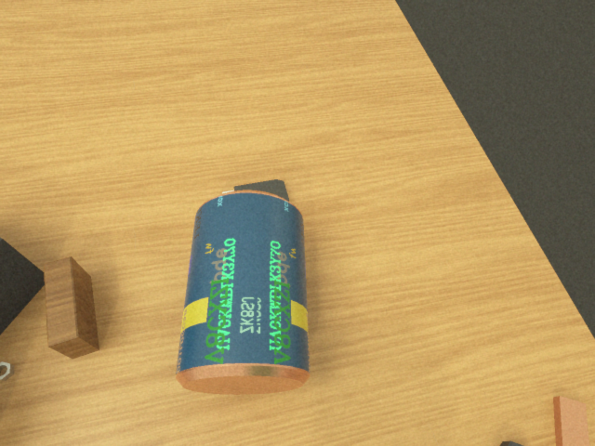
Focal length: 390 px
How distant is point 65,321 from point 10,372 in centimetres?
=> approx. 5 cm
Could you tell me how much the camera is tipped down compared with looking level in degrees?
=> approx. 59 degrees
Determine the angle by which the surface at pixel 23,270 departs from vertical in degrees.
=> approx. 0 degrees
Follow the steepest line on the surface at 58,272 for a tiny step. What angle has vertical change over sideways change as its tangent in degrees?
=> approx. 0 degrees
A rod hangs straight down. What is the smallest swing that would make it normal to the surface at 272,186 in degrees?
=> approx. 0 degrees
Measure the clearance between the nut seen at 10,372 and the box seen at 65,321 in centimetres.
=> approx. 3 cm
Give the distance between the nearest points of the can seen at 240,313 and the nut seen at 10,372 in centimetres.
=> approx. 11 cm
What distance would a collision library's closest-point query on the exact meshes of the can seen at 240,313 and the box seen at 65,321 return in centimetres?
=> approx. 6 cm
